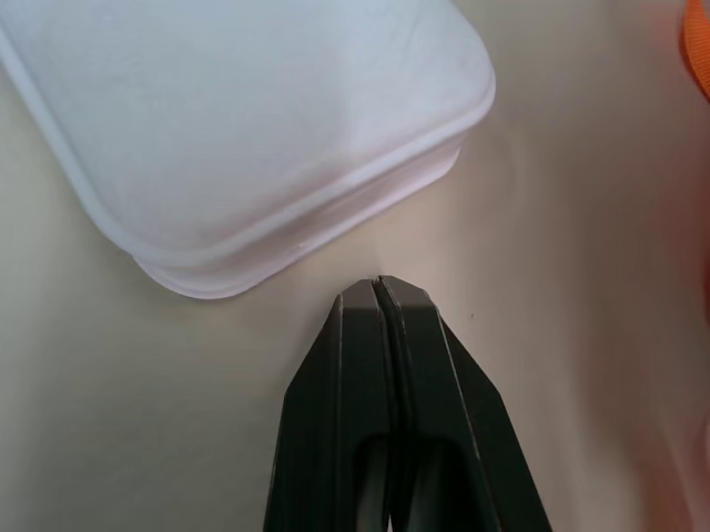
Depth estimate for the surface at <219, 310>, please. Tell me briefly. 9.6cm or so.
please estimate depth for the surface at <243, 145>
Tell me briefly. I'd estimate 7.6cm.
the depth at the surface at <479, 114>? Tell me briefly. Depth: 9.0cm.
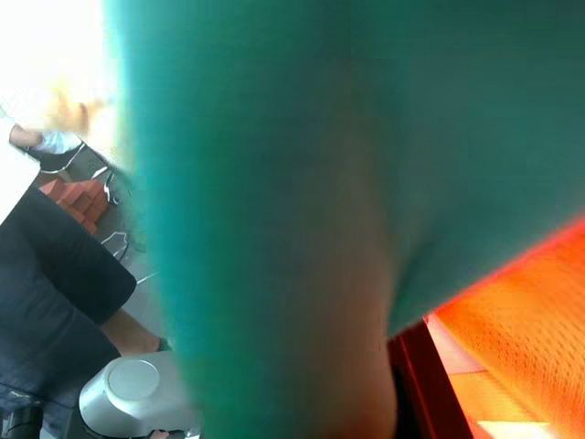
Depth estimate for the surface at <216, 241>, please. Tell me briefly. 4.9cm or so.
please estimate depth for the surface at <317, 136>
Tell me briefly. I'd estimate 5.7cm.
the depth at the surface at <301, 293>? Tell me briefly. Depth: 5.2cm.
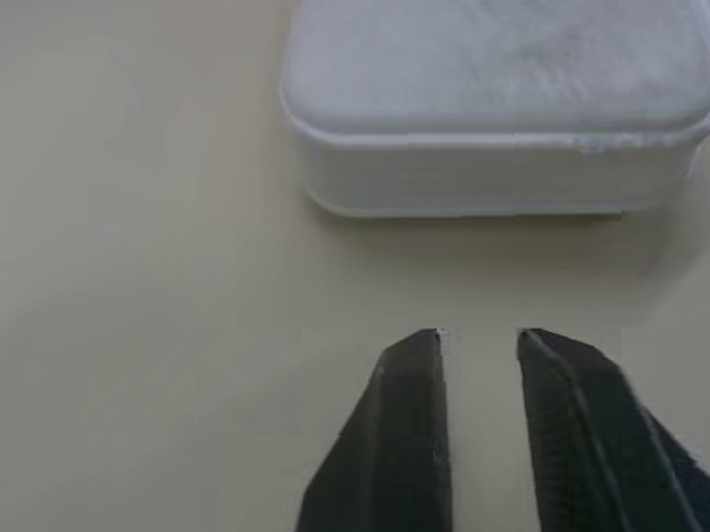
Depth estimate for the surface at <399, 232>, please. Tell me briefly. 13.9cm or so.
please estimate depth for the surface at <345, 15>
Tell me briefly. I'd estimate 12.8cm.
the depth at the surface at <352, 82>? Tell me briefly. Depth: 11.9cm.
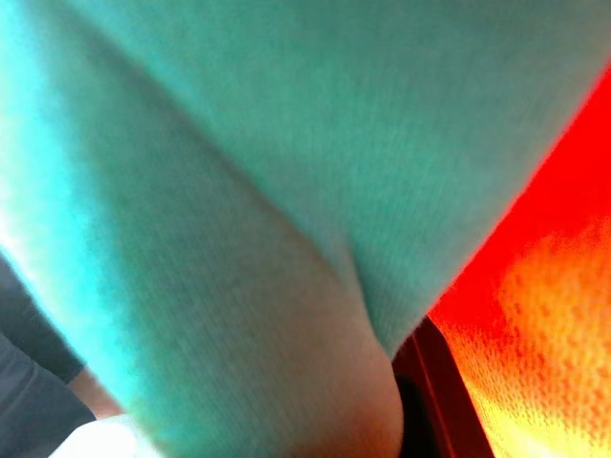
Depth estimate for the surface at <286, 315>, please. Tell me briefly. 5.4cm or so.
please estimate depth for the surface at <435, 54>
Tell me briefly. I'd estimate 5.3cm.
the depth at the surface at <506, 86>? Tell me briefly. Depth: 5.5cm.
